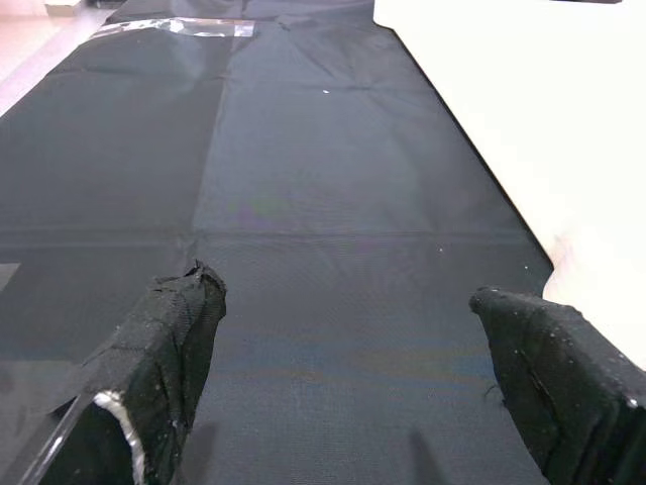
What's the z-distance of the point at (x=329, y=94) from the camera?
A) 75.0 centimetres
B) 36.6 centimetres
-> B) 36.6 centimetres
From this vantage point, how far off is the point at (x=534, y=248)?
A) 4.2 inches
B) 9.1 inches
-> B) 9.1 inches
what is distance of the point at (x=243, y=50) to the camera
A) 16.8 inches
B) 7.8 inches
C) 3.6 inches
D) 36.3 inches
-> A) 16.8 inches
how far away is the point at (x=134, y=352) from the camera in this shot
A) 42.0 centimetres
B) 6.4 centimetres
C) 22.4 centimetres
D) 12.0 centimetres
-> B) 6.4 centimetres
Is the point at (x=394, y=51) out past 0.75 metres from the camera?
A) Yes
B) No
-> B) No
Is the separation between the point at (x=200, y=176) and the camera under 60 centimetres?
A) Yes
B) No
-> A) Yes
